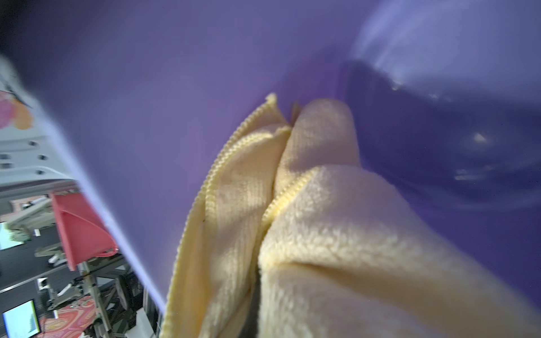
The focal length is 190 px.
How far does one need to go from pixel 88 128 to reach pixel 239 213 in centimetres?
5.2

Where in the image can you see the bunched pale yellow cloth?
(307,222)

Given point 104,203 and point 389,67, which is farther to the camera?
point 389,67

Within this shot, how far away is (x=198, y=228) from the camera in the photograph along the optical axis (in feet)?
0.241

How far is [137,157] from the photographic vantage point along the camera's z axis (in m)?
0.065

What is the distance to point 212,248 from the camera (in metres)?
0.074

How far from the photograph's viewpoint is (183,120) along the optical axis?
72mm

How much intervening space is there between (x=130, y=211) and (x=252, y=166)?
47mm

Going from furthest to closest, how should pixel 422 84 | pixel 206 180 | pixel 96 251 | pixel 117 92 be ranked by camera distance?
1. pixel 96 251
2. pixel 422 84
3. pixel 206 180
4. pixel 117 92

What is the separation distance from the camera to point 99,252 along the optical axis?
0.506m

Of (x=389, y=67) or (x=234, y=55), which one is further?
(x=389, y=67)

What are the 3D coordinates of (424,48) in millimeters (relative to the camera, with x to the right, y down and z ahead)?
(85, -62, 105)

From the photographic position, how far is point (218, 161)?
0.075 metres

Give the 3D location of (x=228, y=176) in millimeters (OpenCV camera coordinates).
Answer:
(-17, 3, 77)

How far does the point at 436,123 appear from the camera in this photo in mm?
115

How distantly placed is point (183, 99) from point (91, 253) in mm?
652

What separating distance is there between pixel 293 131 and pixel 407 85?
3.28 inches

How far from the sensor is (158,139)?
0.224 ft
